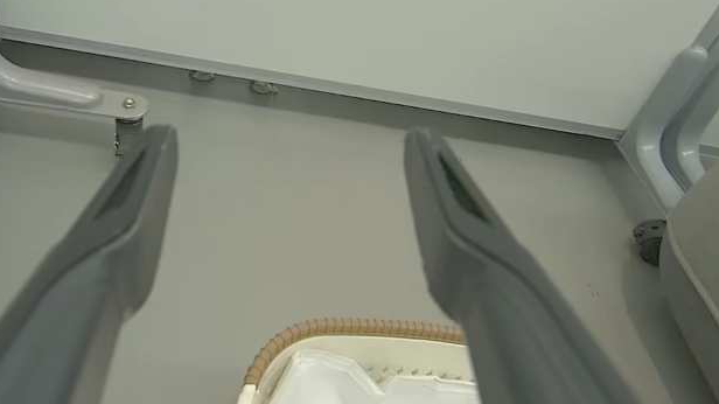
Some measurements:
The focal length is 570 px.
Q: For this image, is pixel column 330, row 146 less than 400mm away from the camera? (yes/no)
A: No.
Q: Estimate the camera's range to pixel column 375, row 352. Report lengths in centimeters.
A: 48.1cm.
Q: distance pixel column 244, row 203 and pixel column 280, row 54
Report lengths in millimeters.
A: 214mm.
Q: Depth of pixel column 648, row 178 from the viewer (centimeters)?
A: 86.8cm.
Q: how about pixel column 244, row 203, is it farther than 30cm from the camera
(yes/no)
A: Yes.
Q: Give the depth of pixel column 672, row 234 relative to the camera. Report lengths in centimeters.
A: 70.7cm.
